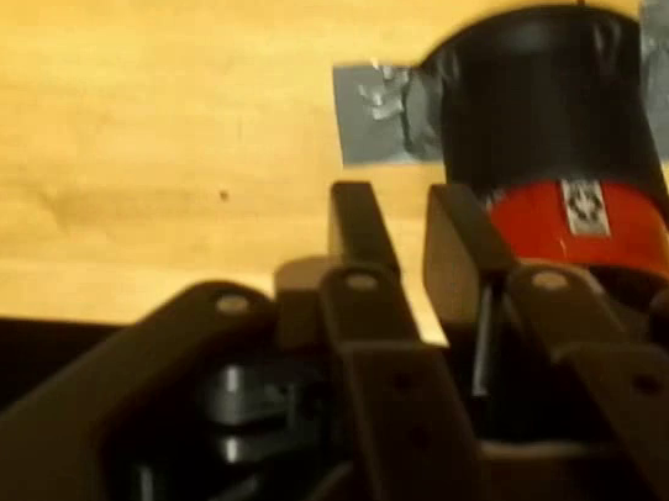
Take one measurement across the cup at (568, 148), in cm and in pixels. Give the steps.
Actual span ≈ 7.7 cm
Endpoints: (446, 172), (651, 133)
Apparent span = sqrt((651 - 446)^2 + (172 - 133)^2) = 209 px
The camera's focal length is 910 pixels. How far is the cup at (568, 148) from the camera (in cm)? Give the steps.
Depth = focal length * actual span / apparent span = 910 * 7.7 / 209 = 33.5 cm
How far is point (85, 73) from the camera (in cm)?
38.8
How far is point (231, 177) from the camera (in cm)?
44.5
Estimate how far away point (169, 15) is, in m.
0.36
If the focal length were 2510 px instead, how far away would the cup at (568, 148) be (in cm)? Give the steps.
Depth = focal length * actual span / apparent span = 2510 * 7.7 / 209 = 92.5 cm
